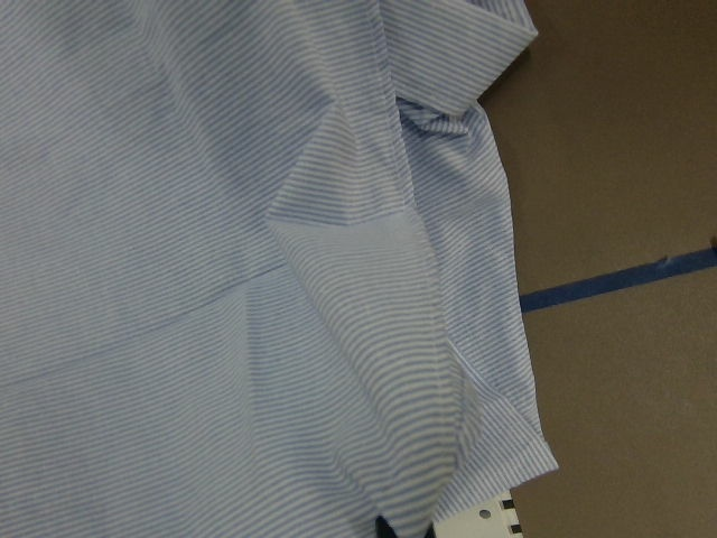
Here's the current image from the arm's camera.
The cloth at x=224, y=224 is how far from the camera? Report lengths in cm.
25.0 centimetres
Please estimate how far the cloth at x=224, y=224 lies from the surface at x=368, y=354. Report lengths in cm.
13.1 centimetres
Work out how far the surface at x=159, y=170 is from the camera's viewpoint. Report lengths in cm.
25.7 centimetres
